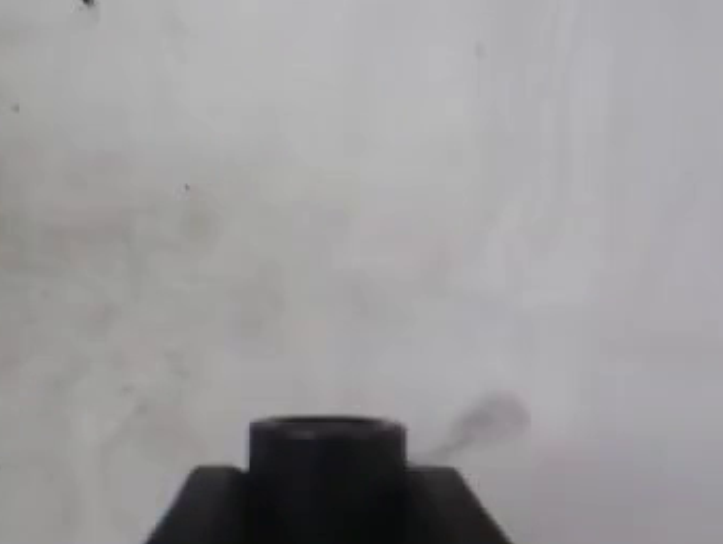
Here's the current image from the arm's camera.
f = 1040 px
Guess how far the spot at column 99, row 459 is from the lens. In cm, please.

22.9 cm.

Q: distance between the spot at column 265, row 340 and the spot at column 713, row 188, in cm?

12.3 cm.

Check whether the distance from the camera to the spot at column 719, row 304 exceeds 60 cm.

No.

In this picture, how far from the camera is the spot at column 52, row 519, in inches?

8.8 in.

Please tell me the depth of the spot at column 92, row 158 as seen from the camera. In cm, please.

24.7 cm.

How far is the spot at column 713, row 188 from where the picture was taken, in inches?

10.7 in.

